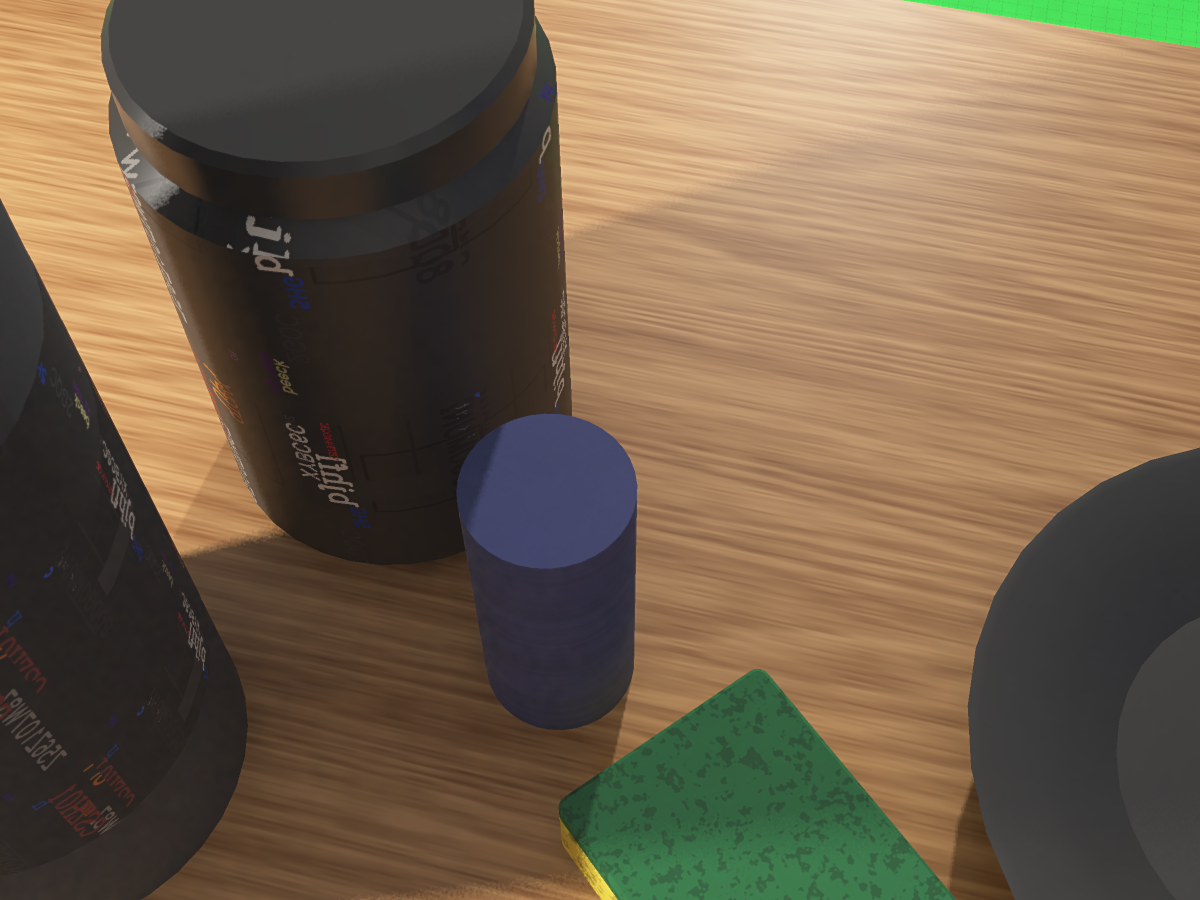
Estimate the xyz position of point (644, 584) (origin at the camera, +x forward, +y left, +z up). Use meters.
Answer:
(0.388, -0.011, -0.034)

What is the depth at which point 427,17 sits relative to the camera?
0.952 ft

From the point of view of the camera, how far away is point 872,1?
1.648ft

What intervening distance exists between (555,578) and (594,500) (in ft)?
0.06

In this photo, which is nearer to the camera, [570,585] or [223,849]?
[570,585]

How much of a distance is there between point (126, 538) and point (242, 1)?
4.11 inches

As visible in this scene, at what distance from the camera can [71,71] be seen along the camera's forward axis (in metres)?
0.49

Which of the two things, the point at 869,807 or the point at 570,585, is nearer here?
the point at 570,585

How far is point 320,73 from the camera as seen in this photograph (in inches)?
11.12

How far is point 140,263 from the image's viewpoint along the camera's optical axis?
446mm

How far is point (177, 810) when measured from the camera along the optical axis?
33.3 centimetres

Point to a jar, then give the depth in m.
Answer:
(352, 241), 0.284 m

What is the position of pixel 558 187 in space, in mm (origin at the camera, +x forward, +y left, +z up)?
(326, 9, 56)

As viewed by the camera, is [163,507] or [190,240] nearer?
[190,240]

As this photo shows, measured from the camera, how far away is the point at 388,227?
28.5 centimetres

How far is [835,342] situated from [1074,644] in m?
0.11

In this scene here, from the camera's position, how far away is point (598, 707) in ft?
1.19

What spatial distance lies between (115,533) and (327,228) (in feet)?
0.22
